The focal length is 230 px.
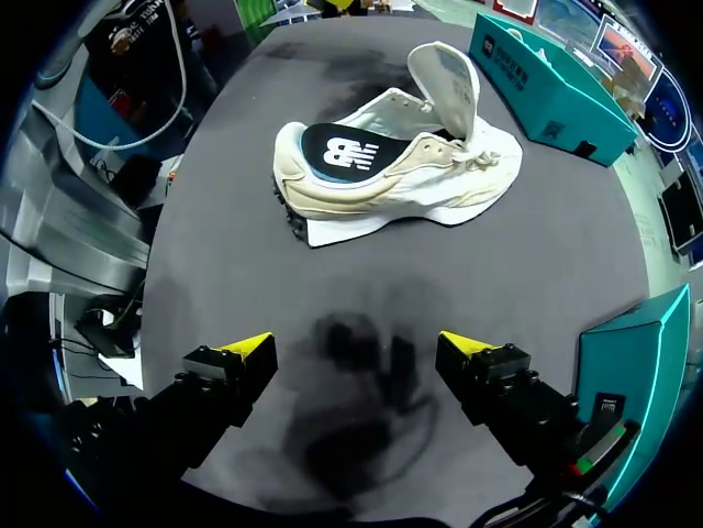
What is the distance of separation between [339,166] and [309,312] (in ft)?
0.469

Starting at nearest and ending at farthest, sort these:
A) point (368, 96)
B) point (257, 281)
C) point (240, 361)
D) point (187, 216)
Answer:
point (240, 361)
point (257, 281)
point (187, 216)
point (368, 96)

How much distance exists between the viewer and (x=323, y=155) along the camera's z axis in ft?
0.567

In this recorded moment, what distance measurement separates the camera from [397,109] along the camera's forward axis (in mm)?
184

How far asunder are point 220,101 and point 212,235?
349 mm

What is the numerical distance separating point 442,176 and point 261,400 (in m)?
0.285

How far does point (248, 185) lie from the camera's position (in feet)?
0.926

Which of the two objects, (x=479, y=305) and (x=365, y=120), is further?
(x=479, y=305)

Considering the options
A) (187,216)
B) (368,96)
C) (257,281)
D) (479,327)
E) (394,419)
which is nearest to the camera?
(394,419)

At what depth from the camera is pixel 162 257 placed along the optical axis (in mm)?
260

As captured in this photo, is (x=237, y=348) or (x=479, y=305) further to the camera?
(x=479, y=305)

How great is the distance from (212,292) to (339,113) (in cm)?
31.0

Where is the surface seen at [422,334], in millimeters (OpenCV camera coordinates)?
(65, 81, 213)

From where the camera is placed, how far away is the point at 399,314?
0.221 m

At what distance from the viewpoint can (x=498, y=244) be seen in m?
0.235

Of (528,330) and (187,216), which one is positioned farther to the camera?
(187,216)

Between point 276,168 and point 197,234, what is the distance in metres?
0.187

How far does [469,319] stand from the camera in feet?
0.700

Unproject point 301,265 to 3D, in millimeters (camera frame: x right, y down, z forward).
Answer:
(-58, 14, 243)

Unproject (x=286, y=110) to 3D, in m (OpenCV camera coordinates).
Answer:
(-0.118, -0.240, 0.329)

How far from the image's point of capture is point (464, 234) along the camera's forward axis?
0.242m

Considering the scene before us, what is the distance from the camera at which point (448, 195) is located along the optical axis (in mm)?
202

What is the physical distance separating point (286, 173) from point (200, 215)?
7.98 inches
